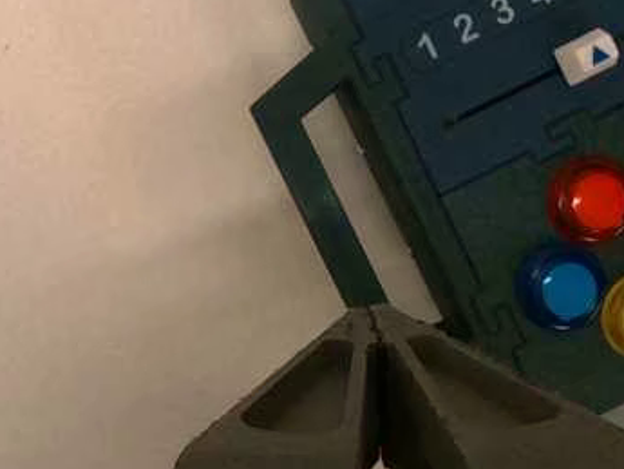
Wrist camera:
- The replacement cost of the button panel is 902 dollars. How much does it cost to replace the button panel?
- Replacing the button panel costs 902 dollars.
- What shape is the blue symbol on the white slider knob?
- A triangle
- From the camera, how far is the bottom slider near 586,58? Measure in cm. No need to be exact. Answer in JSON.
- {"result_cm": 26}
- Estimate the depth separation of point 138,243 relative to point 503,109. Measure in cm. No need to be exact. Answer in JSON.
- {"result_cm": 9}
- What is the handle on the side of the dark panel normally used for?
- Carrying or lifting it
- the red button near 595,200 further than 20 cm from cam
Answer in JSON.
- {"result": true}
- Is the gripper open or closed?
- The gripper is closed.
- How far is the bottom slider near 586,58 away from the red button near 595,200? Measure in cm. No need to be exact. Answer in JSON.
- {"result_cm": 5}
